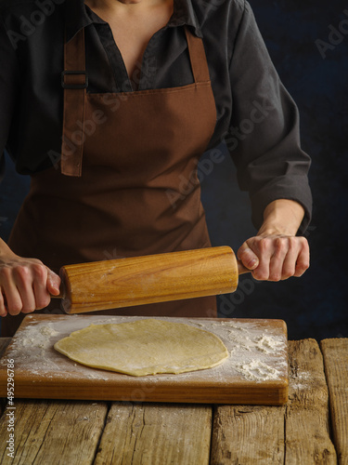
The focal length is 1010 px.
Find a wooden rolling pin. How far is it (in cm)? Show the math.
Pixel: (148, 280)
Edge pixels: (61, 291), (243, 267)
Size in the image = √((243 - 61)² + (291 - 267)²) = 184 px
True size ≈ 25.2 cm
Distance from the camera = focal length · true size / size in the image = 1010 · 25.2 / 184 = 138.3 cm
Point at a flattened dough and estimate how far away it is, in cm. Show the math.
Pixel: (145, 347)
Edge pixels: (56, 345), (226, 349)
Size in the image = √((226 - 56)² + (349 - 345)²) = 170 px
True size ≈ 24.6 cm
Distance from the camera = focal length · true size / size in the image = 1010 · 24.6 / 170 = 146.2 cm
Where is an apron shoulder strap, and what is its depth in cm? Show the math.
Pixel: (73, 105)
Edge pixels: (71, 174), (79, 31)
Size in the image = √((79 - 71)² + (174 - 31)²) = 143 px
True size ≈ 22.5 cm
Distance from the camera = focal length · true size / size in the image = 1010 · 22.5 / 143 = 158.9 cm
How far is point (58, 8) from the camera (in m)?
1.608
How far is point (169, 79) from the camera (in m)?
1.644
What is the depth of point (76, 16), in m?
1.573
